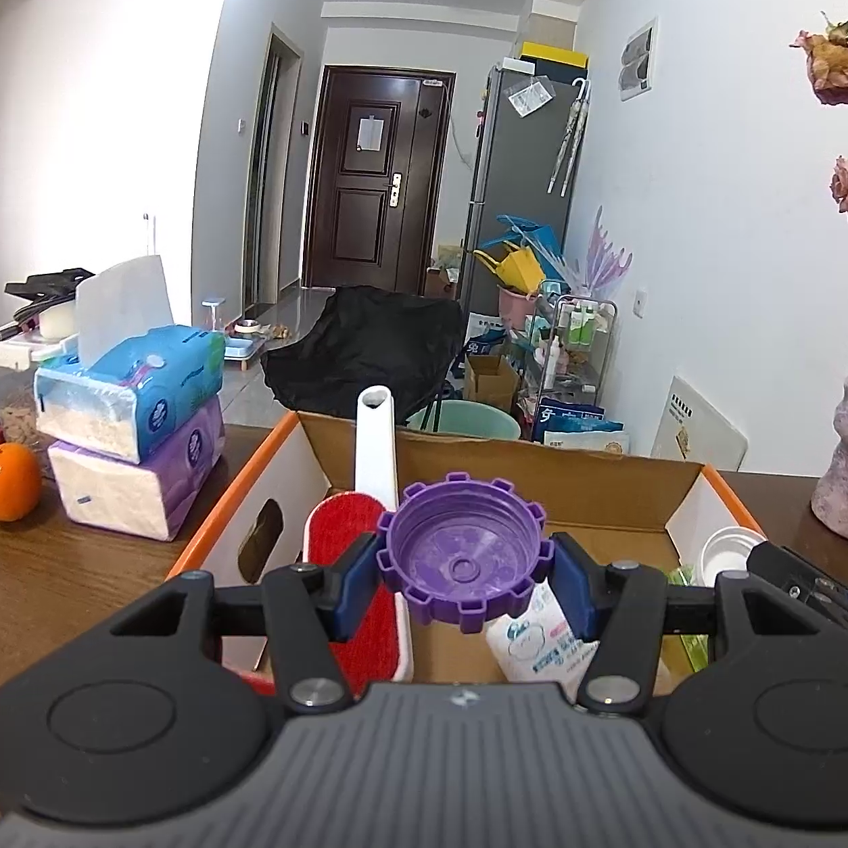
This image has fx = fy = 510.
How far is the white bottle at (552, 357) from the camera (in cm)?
200.2
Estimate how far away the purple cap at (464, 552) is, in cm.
14.1
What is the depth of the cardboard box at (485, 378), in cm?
223.0
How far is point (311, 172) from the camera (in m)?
3.961
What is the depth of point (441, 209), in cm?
419.8
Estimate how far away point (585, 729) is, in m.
0.051
